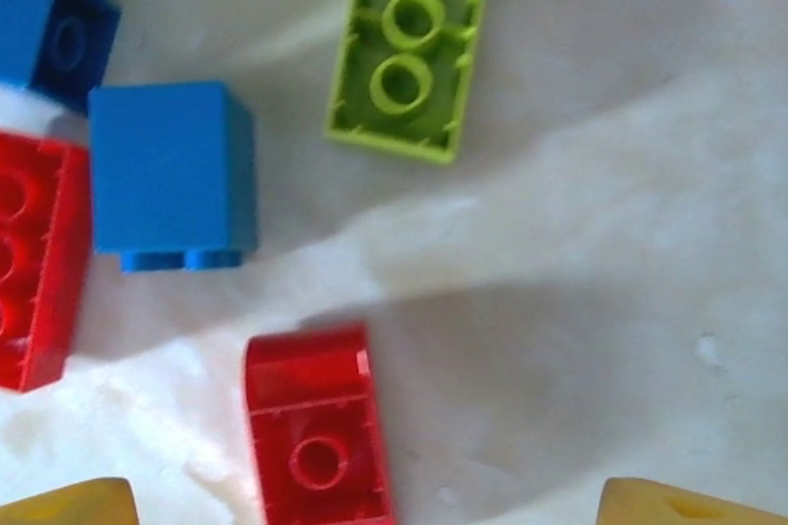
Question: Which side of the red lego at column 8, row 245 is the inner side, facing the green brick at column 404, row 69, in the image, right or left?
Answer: right

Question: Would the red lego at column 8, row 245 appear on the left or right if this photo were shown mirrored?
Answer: right

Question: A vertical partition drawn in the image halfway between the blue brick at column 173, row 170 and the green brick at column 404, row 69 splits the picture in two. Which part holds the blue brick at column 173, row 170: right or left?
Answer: left

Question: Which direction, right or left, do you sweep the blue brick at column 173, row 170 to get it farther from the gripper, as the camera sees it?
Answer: left

